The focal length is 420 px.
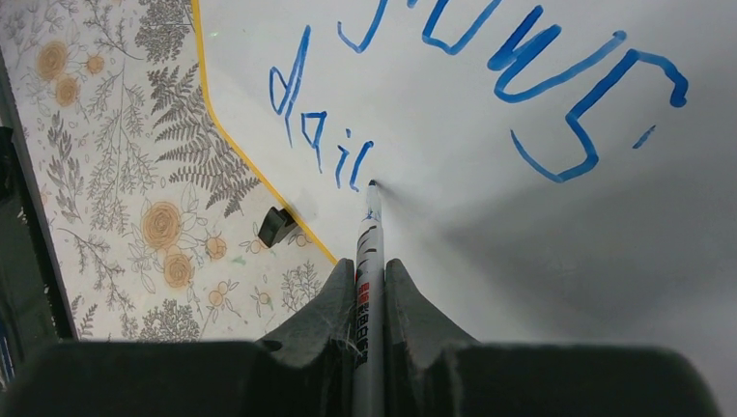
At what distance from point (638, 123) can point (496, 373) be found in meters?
0.098

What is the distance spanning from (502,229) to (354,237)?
0.103 metres

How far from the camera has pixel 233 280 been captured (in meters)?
0.319

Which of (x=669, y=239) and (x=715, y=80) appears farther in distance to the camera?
(x=669, y=239)

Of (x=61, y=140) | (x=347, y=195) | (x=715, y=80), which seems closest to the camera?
(x=715, y=80)

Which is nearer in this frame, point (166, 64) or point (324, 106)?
point (324, 106)

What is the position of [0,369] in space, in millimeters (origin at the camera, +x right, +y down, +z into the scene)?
(-328, 143, 369)

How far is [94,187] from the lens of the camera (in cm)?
37.0

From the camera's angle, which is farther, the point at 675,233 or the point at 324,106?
the point at 324,106

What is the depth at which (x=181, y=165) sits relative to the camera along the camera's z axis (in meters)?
0.346

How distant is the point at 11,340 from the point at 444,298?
40.7 cm

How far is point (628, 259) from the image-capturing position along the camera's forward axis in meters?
0.121

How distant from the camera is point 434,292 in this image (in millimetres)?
200

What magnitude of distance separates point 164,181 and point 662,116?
34.6 centimetres

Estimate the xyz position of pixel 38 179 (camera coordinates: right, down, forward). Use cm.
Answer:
(-30.9, -2.7, 39.0)

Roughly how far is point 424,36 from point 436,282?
0.357 ft

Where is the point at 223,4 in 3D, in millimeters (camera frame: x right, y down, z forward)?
(-75, -105, 217)

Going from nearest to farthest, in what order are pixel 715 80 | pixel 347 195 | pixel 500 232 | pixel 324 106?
pixel 715 80
pixel 500 232
pixel 324 106
pixel 347 195

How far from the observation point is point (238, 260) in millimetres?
319

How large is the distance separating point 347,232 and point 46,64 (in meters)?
0.376

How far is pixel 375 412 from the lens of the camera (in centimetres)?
7.8

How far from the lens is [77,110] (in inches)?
15.27

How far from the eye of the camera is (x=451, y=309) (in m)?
0.196
